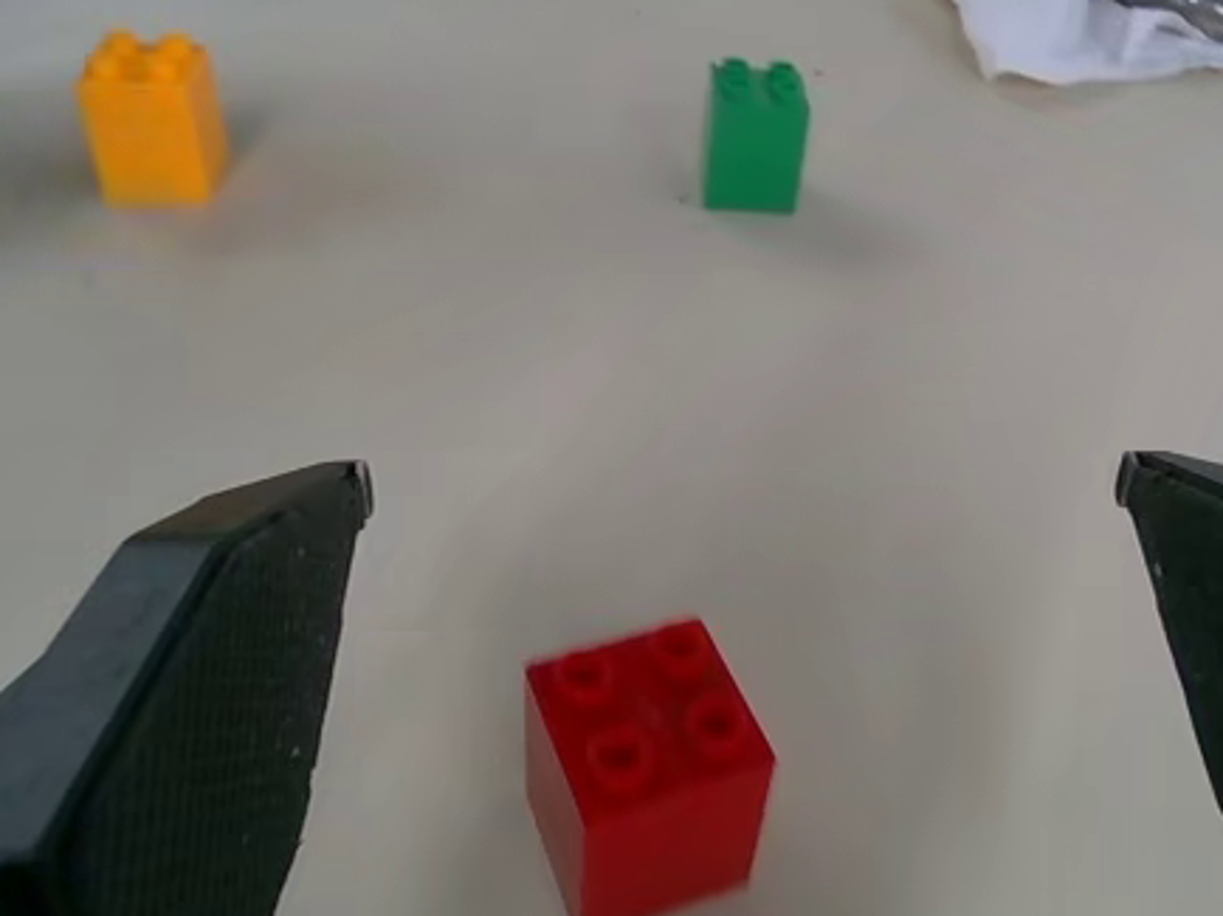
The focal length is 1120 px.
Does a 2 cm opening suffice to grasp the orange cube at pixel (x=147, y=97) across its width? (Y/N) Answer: N
